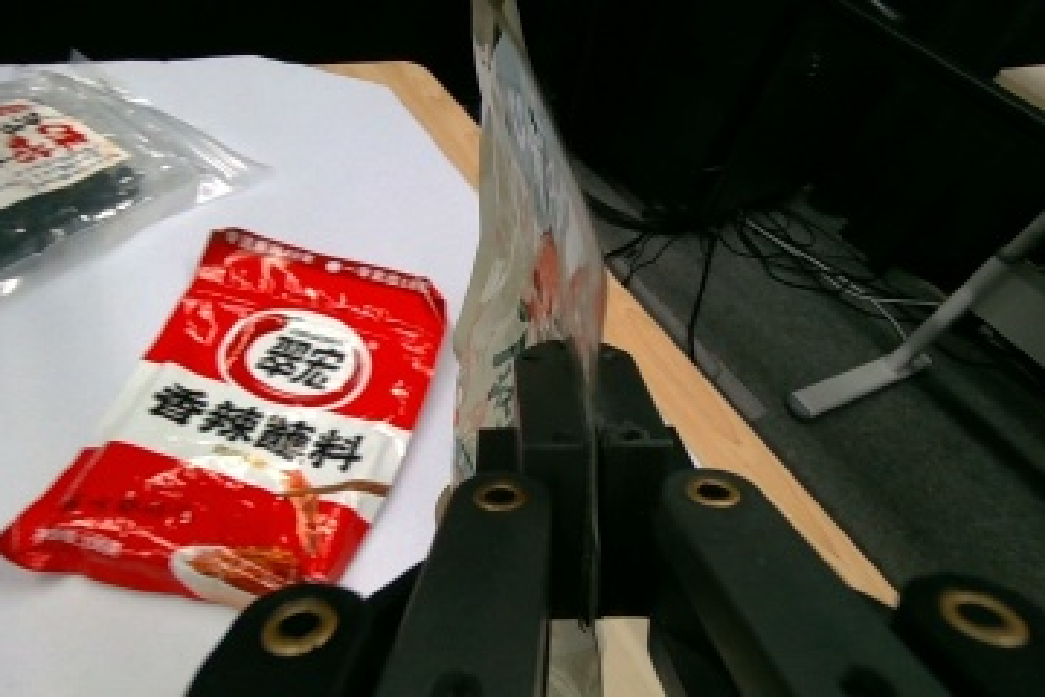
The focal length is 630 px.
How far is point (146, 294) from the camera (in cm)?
38.2
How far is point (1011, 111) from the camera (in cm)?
85.0
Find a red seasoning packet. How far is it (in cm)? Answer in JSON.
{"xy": [216, 506], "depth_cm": 29.1}
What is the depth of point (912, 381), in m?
1.59
